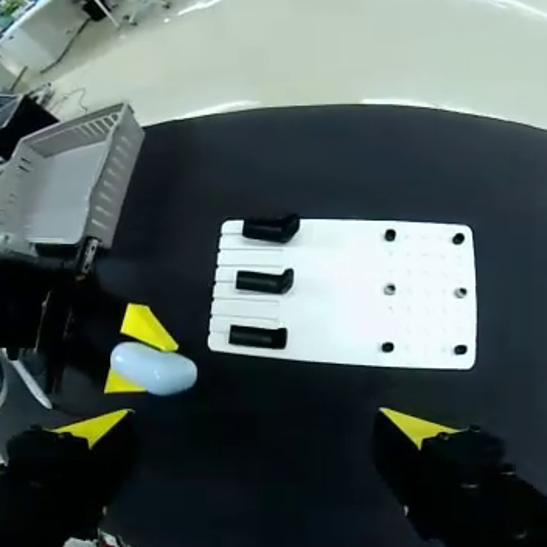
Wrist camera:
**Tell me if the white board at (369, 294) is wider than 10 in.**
no

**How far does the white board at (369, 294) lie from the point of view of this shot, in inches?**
13.2 in

